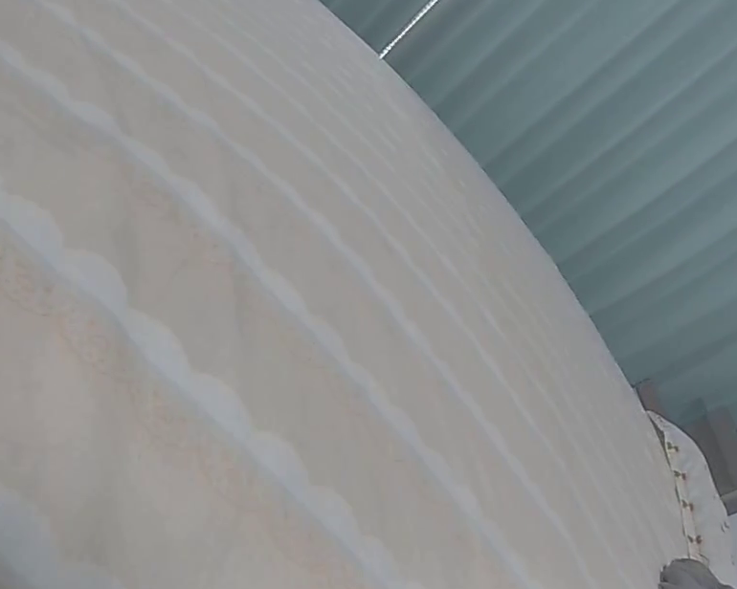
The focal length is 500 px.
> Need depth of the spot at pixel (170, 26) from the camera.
0.342 meters
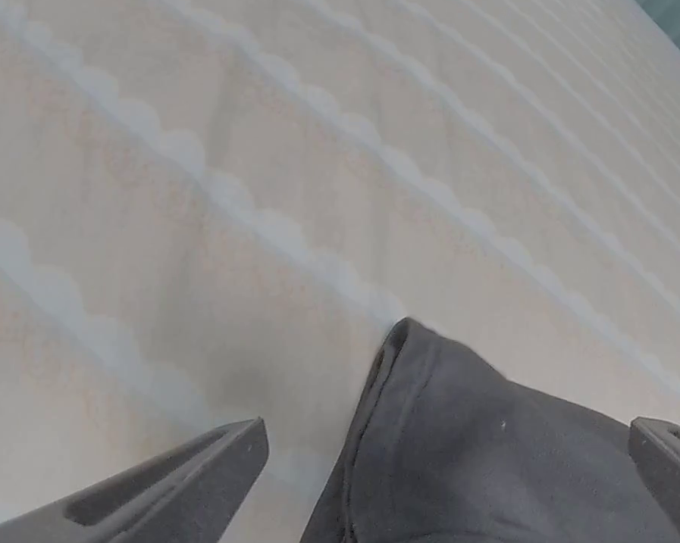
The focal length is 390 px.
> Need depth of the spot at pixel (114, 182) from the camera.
0.159 meters
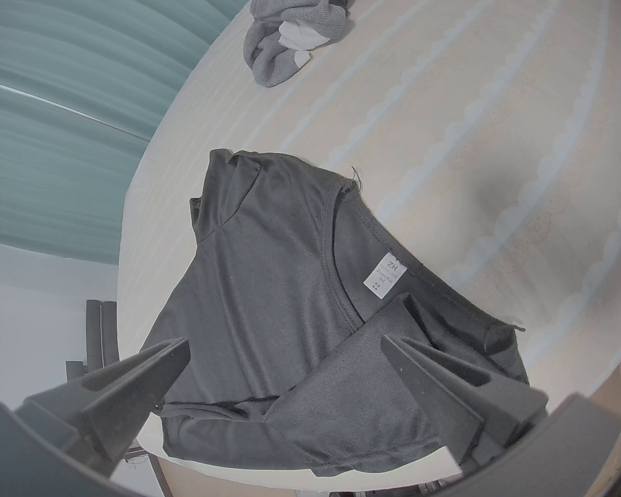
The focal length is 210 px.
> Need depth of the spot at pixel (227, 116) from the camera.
0.362 meters
